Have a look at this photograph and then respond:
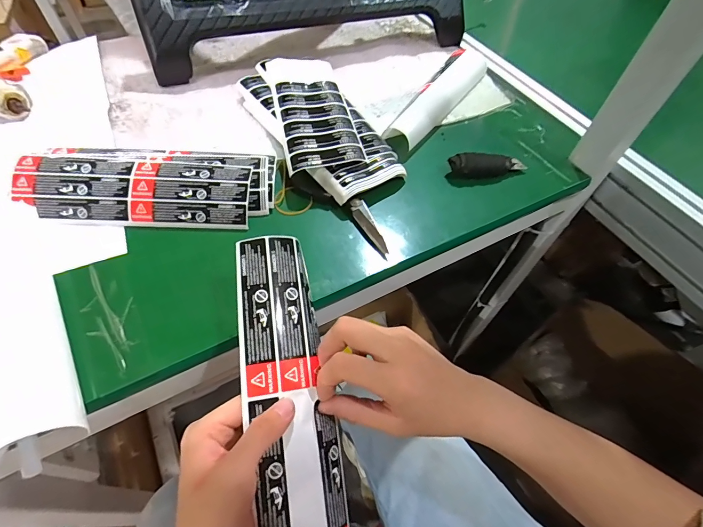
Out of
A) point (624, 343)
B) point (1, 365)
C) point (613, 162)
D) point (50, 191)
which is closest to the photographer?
point (1, 365)

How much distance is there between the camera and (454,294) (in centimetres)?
107.9

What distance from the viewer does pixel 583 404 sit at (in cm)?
96.3

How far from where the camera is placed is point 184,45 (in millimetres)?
493

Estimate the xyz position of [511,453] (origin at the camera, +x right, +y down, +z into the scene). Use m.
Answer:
(0.121, 0.143, 0.278)

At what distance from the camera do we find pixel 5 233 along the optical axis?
36.3cm

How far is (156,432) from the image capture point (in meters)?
0.939

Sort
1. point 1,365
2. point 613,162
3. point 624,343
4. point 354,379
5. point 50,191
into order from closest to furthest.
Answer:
point 354,379 < point 1,365 < point 50,191 < point 613,162 < point 624,343

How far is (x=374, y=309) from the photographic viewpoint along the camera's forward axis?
1.066 meters

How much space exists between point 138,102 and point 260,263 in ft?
1.142

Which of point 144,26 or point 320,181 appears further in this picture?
point 144,26

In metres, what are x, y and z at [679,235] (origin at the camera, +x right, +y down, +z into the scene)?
(0.384, -0.033, 0.431)

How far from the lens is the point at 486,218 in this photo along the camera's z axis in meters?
0.416

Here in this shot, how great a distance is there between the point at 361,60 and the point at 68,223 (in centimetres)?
45.5

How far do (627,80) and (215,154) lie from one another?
0.453 metres

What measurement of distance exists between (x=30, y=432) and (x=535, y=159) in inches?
21.94

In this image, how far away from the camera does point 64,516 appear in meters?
0.434

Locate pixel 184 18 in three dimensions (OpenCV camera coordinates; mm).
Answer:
(-218, -320, 481)

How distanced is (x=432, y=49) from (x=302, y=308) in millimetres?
512

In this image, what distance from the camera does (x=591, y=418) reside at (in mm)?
957

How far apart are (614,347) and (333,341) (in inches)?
33.64

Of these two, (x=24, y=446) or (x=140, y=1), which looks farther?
(x=140, y=1)
